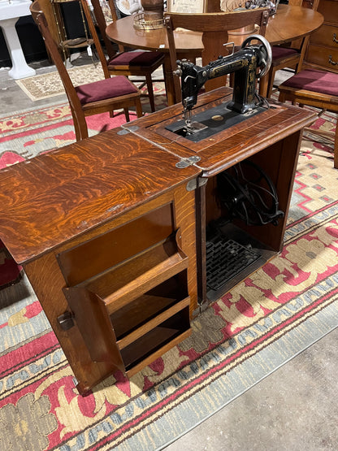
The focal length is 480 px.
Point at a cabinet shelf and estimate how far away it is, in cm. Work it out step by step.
Location: (137, 275)
Endpoints: (97, 295), (182, 252)
Size in pixels = sqrt((182 - 97)^2 + (295 - 252)^2) = 95 px
True size: about 25.0 cm
Depth = focal length * true size / size in pixels = 480 * 25.0 / 95 = 126.3 cm
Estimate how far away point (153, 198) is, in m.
1.213
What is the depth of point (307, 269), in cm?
174.5
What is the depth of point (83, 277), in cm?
121.5
